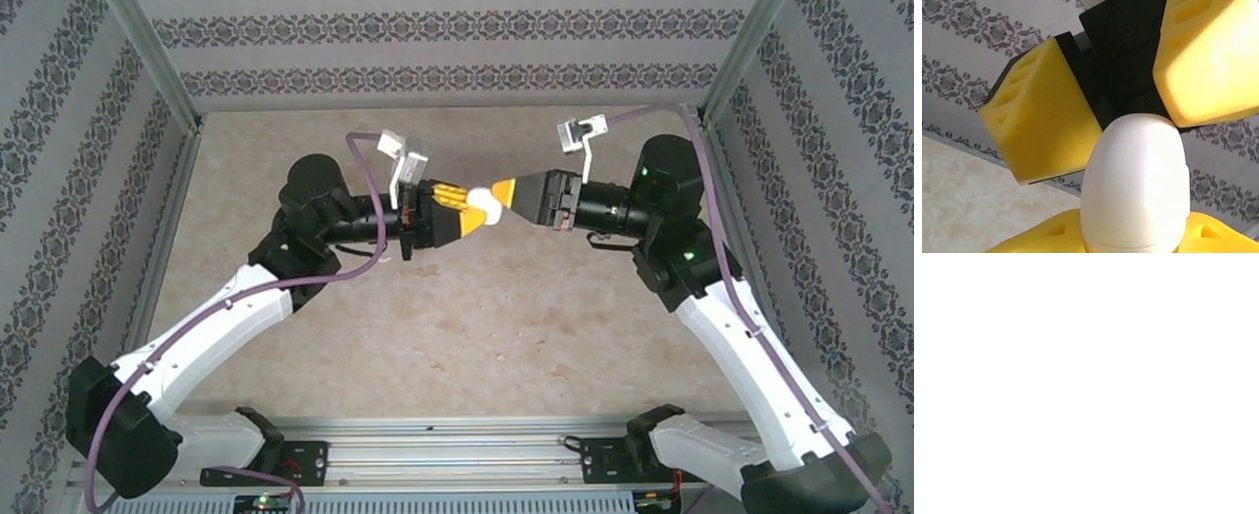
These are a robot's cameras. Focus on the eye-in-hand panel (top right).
more remote of the case near (x=1134, y=212) and the surface at (x=970, y=80): surface at (x=970, y=80)
the surface at (x=932, y=172) depth (millimeters): 645
the surface at (x=1065, y=75) observed depth (millimeters): 154
camera distance difference the surface at (x=1004, y=98) vs the surface at (x=1142, y=225) (millimeters): 71
the surface at (x=1184, y=27) depth (from camera) (millimeters): 96
camera range to the surface at (x=1228, y=207) (millimeters): 788
d(the surface at (x=1228, y=207), the case near (x=1134, y=212)) (millimeters): 785
